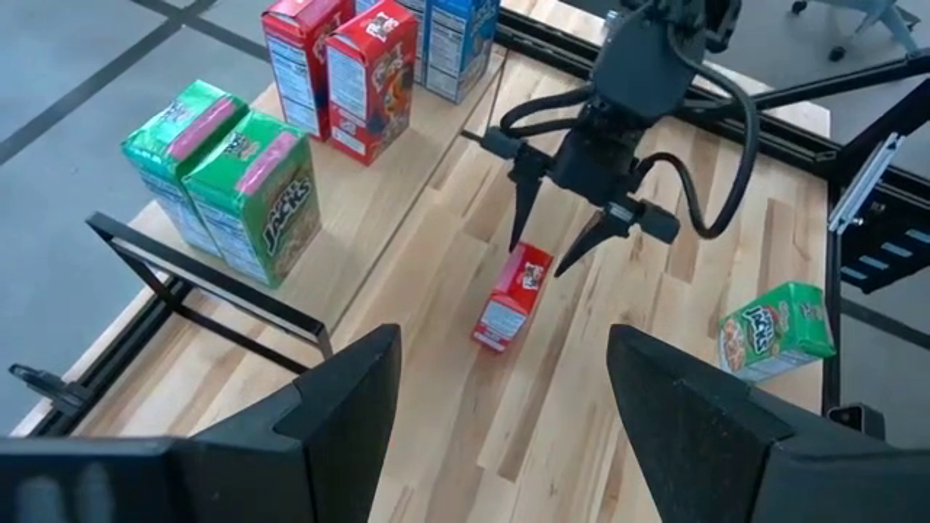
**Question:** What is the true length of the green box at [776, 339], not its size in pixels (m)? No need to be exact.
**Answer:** close to 0.12 m

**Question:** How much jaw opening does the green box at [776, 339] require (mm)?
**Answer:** Something like 83 mm.

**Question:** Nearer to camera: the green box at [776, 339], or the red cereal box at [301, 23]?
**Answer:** It's the red cereal box.

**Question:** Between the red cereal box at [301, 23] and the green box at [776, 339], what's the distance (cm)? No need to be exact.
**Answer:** That's roughly 54 cm.

